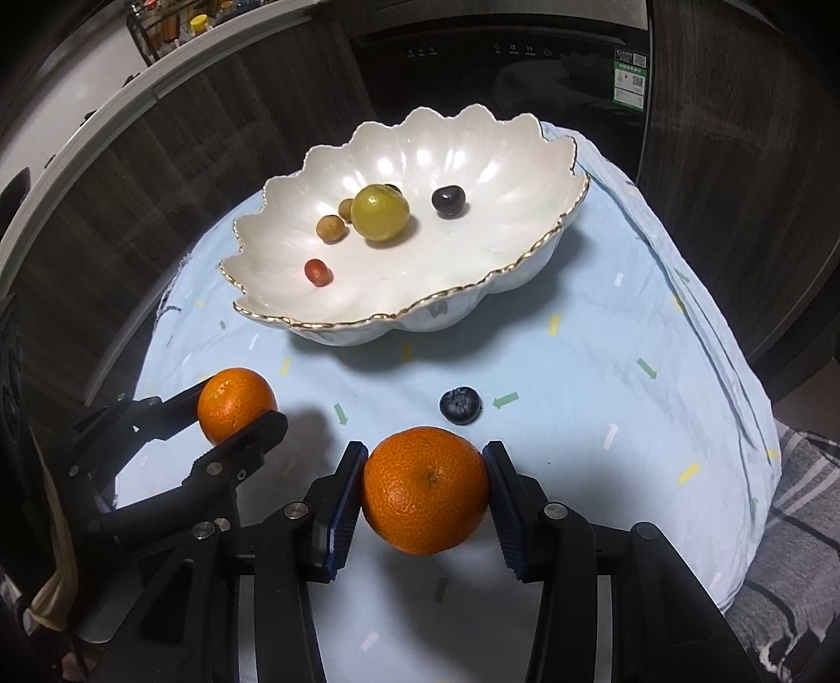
- depth to the blueberry (millimetres): 171
- width of the blueberry in scene (millimetres): 22
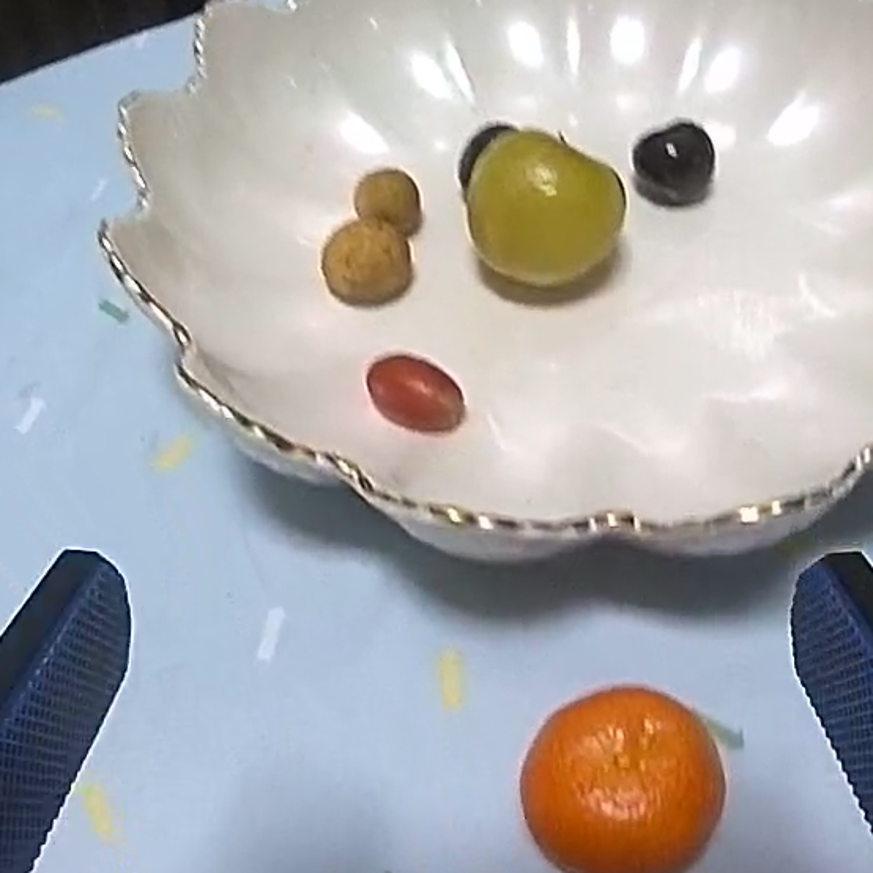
- depth to the red tomato (millimetres): 266
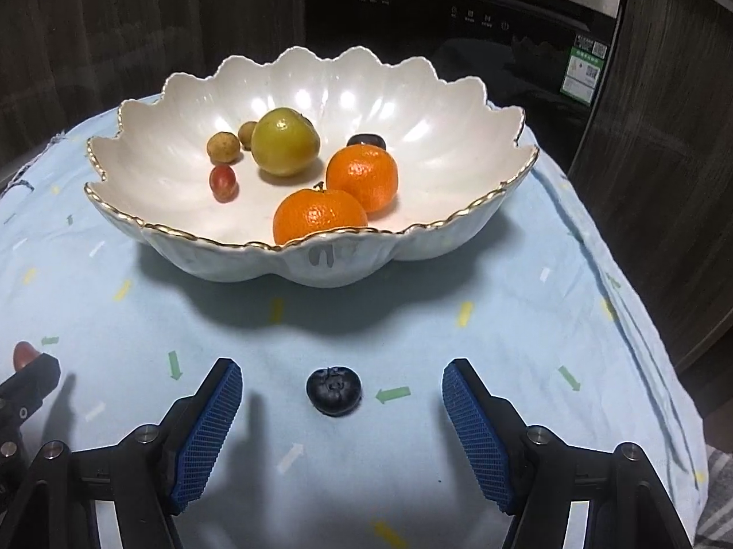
- depth to the green-yellow fruit @ (x=286, y=148) (millimetres): 217
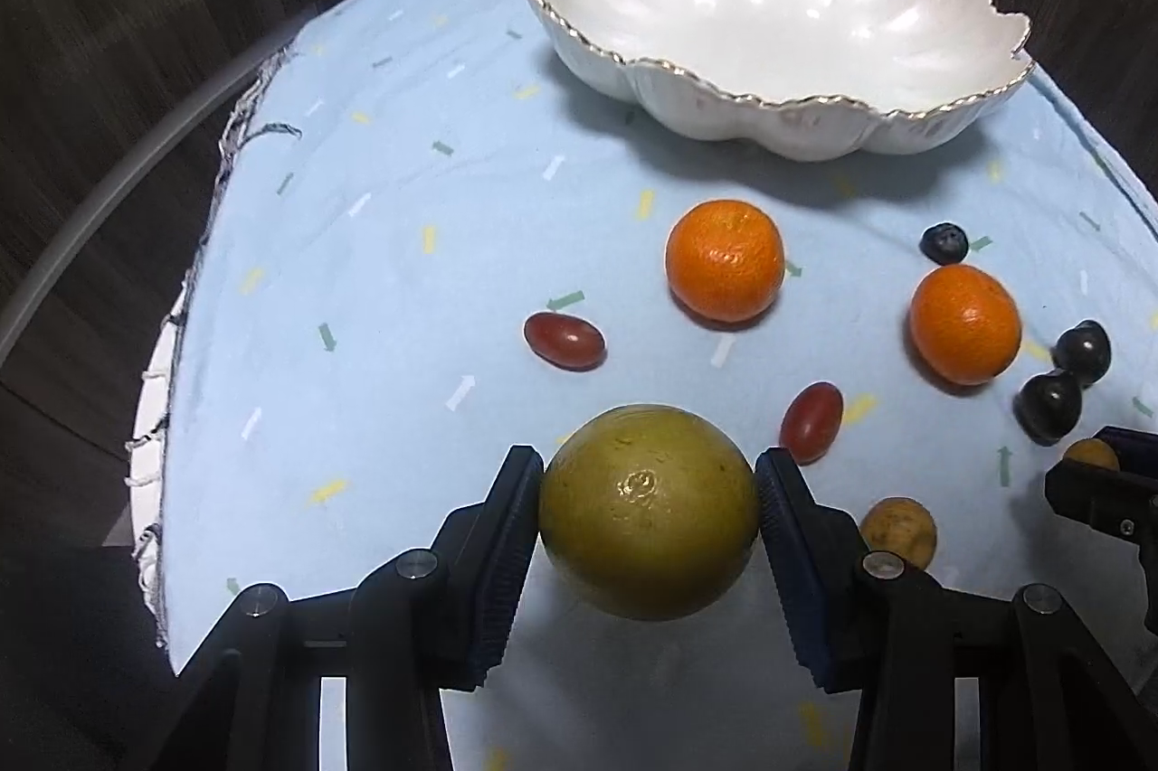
- depth to the cloth (millimetres): 239
